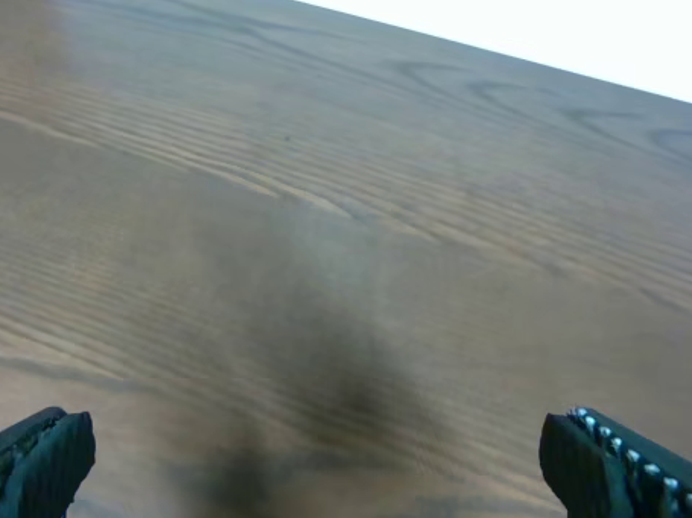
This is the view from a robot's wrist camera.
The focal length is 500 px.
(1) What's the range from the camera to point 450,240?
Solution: 40.3 centimetres.
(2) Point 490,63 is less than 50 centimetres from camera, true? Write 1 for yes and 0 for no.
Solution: 0
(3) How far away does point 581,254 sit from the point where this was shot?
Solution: 41.9 centimetres.
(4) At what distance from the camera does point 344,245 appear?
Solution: 38.1 centimetres.
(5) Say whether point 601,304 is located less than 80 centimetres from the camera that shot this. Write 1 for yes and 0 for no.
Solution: 1
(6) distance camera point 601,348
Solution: 36.2 centimetres.
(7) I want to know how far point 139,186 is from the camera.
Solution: 38.3 centimetres.
